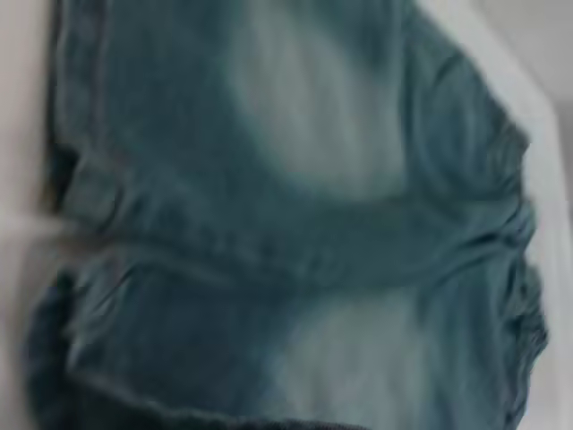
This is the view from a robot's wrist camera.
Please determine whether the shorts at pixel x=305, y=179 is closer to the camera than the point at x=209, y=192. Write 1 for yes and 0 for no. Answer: 0
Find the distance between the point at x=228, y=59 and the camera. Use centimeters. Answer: about 25.0 centimeters
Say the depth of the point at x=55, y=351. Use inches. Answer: about 6.4 inches
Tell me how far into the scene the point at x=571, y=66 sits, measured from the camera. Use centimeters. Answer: about 69.0 centimeters
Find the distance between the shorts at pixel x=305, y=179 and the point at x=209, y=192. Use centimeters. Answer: about 7.4 centimeters
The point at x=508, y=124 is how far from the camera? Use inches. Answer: about 20.7 inches
